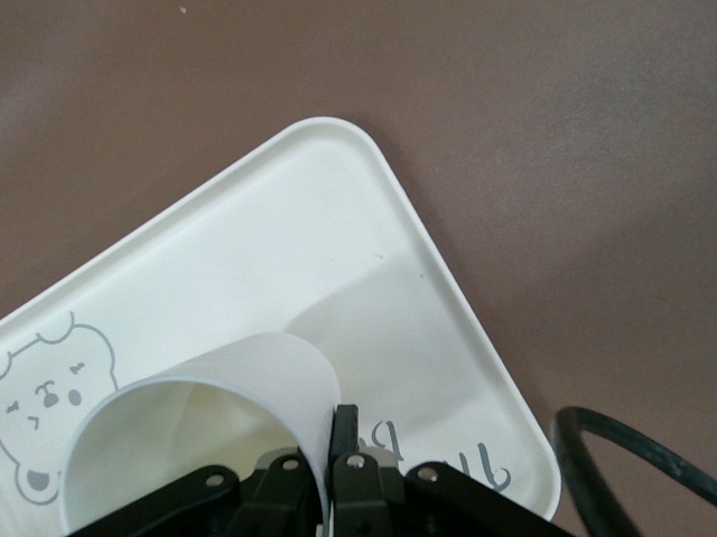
Work out how far the spot at (427, 48) is from the camera's viewpoint.
207 mm
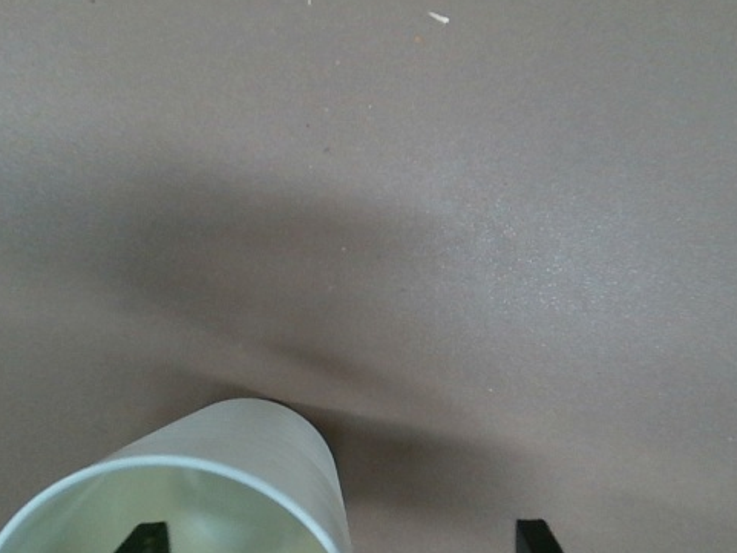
Work out how far the spot at (717, 301) is from the camera's viewpoint.
183 mm
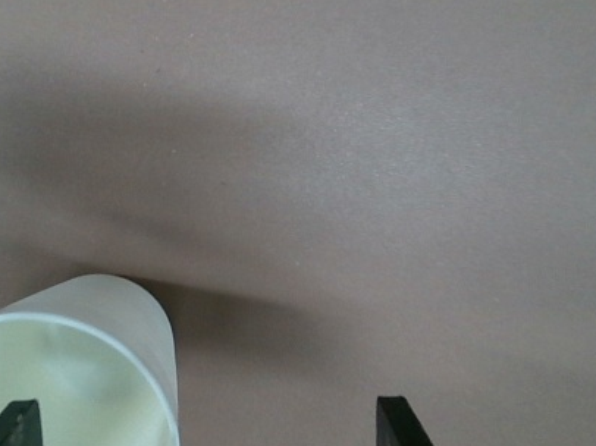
Work out how far the spot at (171, 87) is from the camera's viewpoint.
207 mm
